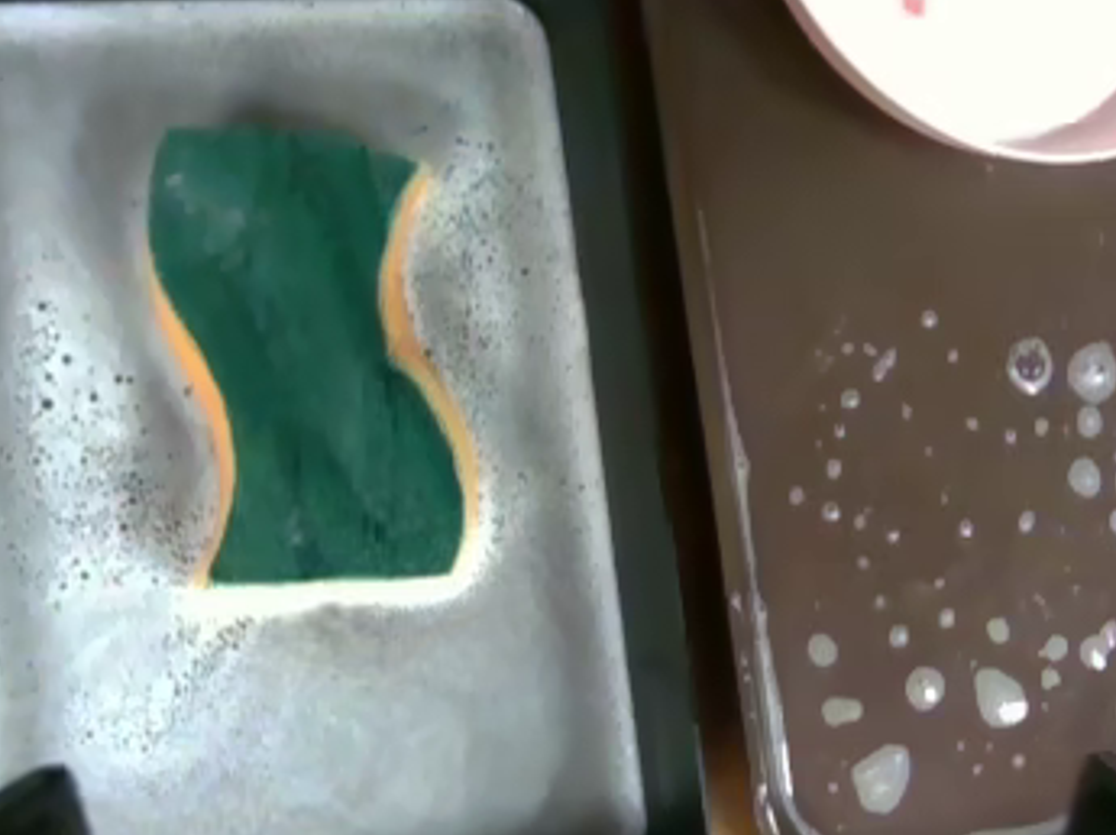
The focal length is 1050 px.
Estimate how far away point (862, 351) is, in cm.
32.7
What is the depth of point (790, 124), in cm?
32.8
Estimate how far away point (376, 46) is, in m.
0.300
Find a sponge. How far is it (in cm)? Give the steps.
Position in the image: (283, 205)
Endpoints: (277, 132), (343, 577)
Span in pixels = √((343 - 277)² + (577 - 132)²) = 450 px
Physical span ≈ 11.3 cm
Distance from the camera = focal length · physical span / span in pixels = 1050 · 11.3 / 450 = 26.4 cm
